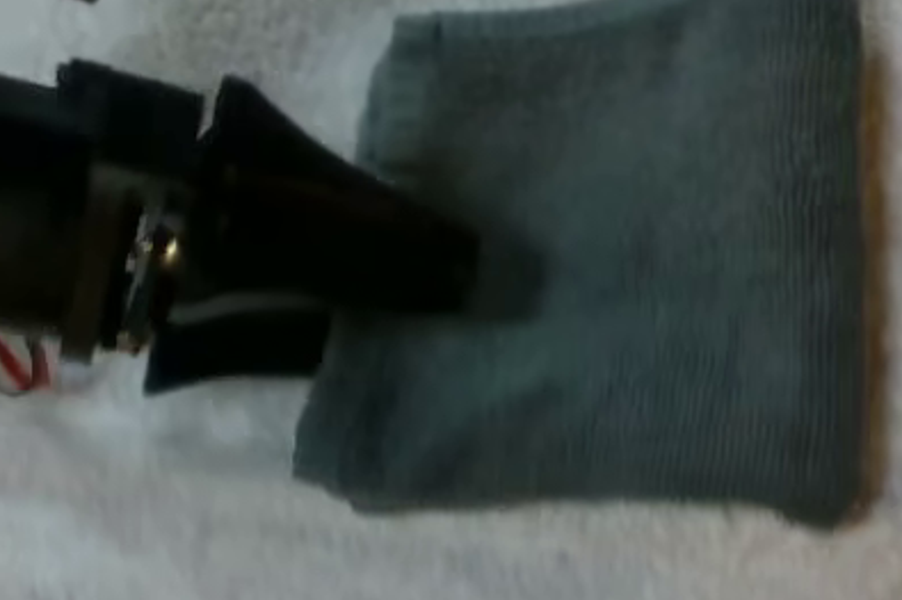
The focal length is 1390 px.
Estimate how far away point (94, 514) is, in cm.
44.1
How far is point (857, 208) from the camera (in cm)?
35.5
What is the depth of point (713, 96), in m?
0.377
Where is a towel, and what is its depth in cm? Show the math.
Pixel: (642, 147)
Endpoints: (577, 498), (595, 1)
Size in pixels = √((595 - 577)² + (498 - 1)²) = 497 px
True size ≈ 14.2 cm
Distance from the camera = focal length × true size / size in pixels = 1390 × 14.2 / 497 = 39.7 cm
